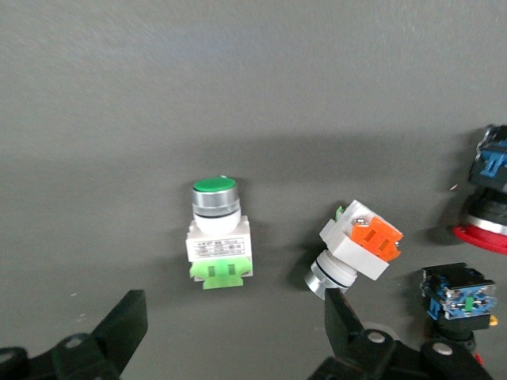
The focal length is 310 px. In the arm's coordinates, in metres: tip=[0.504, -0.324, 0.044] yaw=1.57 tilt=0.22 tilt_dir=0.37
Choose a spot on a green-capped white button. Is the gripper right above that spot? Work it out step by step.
Green-capped white button: pixel (215, 229)
Where the gripper would land: (235, 285)
Gap right in the picture ≈ -0.010 m
Gap up in the picture ≈ 0.035 m
Picture right, in the arm's axes = (cos(yaw), sin(yaw)) = (cos(1.57), sin(1.57)) = (0.001, 1.000)
Picture up, in the arm's axes = (-sin(yaw), cos(yaw)) = (-1.000, 0.001)
Move = gap right * picture right + gap up * picture up = -0.010 * (0.001, 1.000) + 0.035 * (-1.000, 0.001) = (-0.035, -0.010) m
Goal = tip + move = (0.504, -0.324) + (-0.035, -0.010) = (0.469, -0.334) m
Length of the move = sqrt((-0.035)^2 + (-0.010)^2) = 0.036 m
Lined up (within 0.02 m)? 0.036 >= 0.02, so no
